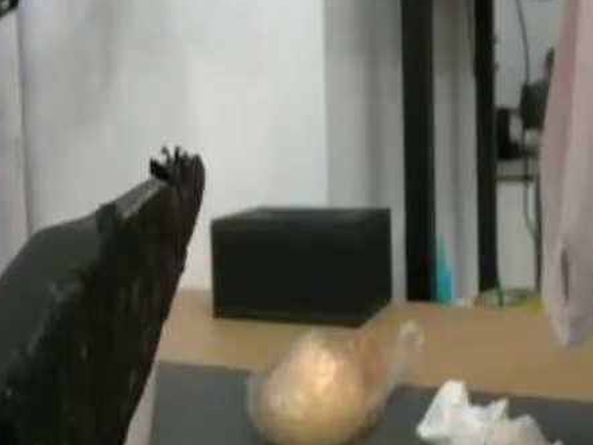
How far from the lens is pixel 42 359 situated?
0.272ft

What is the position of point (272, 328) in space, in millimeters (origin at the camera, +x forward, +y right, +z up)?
(811, -24, -94)

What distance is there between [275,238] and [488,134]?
784 mm

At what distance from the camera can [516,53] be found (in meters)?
2.718

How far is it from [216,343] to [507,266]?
1.364 metres

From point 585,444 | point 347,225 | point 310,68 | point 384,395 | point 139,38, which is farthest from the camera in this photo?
point 139,38

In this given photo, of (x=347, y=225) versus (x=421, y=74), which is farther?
(x=421, y=74)

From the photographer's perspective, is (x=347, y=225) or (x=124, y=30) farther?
(x=124, y=30)

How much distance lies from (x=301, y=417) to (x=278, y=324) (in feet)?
1.080

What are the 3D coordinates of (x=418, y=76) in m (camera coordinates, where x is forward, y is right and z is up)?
(0.979, 0.186, 0.167)

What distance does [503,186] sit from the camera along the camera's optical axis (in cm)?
188.4

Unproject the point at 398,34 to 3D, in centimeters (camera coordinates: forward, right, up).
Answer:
(112.3, 17.8, 24.5)

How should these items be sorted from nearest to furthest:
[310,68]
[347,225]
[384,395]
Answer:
[384,395] < [347,225] < [310,68]

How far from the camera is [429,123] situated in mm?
985

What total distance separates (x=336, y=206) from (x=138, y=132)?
0.330 m

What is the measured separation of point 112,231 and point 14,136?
1115mm

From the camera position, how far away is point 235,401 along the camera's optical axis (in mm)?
611

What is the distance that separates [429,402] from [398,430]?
5.4 centimetres

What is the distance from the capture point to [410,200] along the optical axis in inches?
39.58

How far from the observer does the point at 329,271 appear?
2.586 feet

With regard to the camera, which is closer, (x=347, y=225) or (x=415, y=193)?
(x=347, y=225)

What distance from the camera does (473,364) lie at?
2.074 ft

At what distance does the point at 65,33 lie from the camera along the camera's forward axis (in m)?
1.117
